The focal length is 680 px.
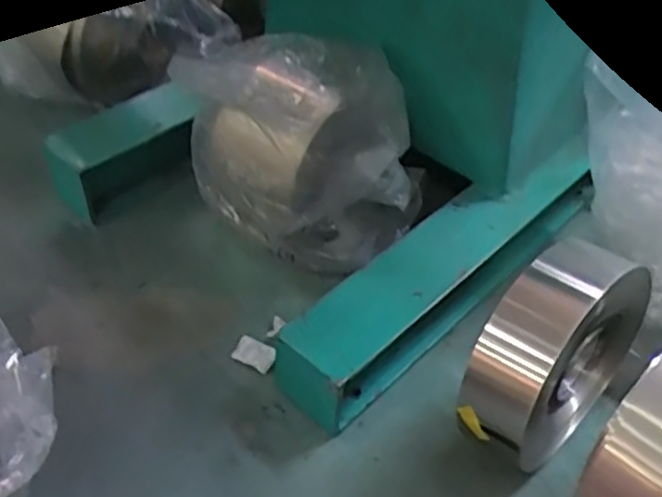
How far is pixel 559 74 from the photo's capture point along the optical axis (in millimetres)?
893

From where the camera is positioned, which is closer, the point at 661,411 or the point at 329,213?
the point at 661,411

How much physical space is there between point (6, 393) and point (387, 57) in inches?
23.32

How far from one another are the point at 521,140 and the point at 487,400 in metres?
0.382

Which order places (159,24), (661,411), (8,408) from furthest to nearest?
1. (159,24)
2. (8,408)
3. (661,411)

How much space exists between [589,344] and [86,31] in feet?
2.902

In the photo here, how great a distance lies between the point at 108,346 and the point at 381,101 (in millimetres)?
459

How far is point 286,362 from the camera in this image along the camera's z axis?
30.63 inches

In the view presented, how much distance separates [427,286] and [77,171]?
0.490 meters

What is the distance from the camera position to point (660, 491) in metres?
0.557

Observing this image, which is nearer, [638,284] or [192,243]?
[638,284]

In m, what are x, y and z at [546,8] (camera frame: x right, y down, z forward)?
(0.251, -0.279, 0.793)

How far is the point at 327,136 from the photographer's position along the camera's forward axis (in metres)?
0.864

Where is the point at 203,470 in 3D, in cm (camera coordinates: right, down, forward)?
(-13.8, 24.1, 73.8)

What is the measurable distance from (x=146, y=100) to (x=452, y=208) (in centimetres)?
50.2

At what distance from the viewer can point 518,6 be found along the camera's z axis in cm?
76.7

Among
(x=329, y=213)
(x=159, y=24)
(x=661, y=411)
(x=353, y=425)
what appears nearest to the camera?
(x=661, y=411)

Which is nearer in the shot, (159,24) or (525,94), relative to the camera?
(525,94)

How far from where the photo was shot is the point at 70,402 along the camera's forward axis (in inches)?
31.27

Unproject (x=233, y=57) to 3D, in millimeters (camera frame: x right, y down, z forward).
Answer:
(-135, -264, 940)

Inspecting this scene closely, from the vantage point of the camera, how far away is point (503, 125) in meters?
0.872

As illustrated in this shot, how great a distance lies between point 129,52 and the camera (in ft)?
3.680

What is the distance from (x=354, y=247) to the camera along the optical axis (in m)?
0.924
